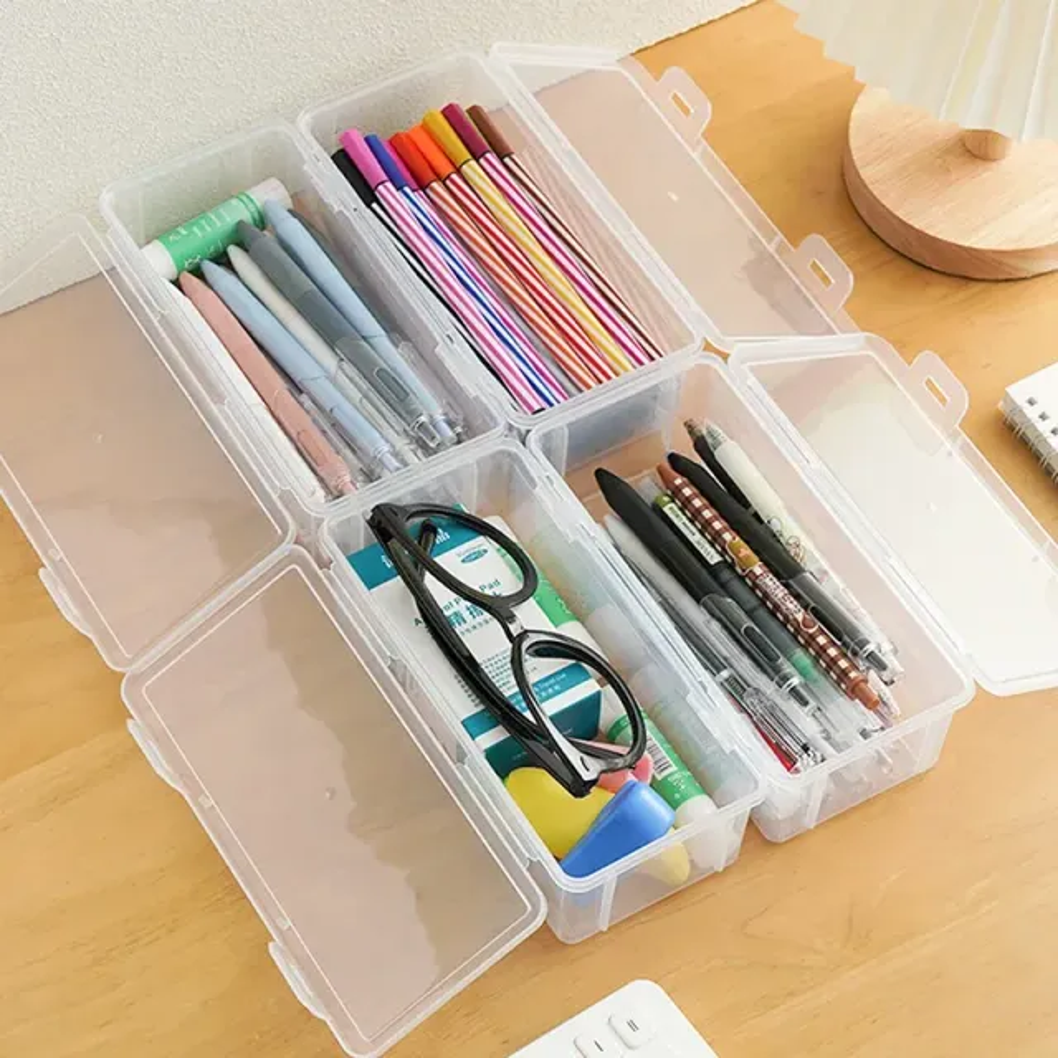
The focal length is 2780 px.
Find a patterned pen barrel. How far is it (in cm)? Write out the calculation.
Pixel: (772, 592)
Edge pixels: (660, 465), (878, 708)
Span in the image = sqrt((878 - 660)^2 + (708 - 465)^2) = 326 px
Real span: about 13.4 cm
Depth = focal length * real span / span in the image = 2780 * 13.4 / 326 = 114.3 cm
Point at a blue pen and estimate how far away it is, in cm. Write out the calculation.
Pixel: (467, 275)
Edge pixels: (371, 136), (556, 404)
Span in the image = sqrt((556 - 371)^2 + (404 - 136)^2) = 326 px
Real span: about 14.1 cm
Depth = focal length * real span / span in the image = 2780 * 14.1 / 326 = 120.2 cm
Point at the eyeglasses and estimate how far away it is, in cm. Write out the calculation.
Pixel: (523, 645)
Edge pixels: (390, 503), (609, 771)
Span in the image = sqrt((609 - 390)^2 + (771 - 503)^2) = 346 px
Real span: about 13.8 cm
Depth = focal length * real span / span in the image = 2780 * 13.8 / 346 = 110.9 cm
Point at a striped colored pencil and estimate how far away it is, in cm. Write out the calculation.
Pixel: (442, 271)
Edge pixels: (346, 129), (534, 410)
Span in the image = sqrt((534 - 346)^2 + (410 - 129)^2) = 338 px
Real span: about 14.6 cm
Depth = focal length * real span / span in the image = 2780 * 14.6 / 338 = 120.1 cm
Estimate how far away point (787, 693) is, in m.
1.129
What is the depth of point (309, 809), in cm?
110.7
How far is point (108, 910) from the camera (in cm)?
110.6
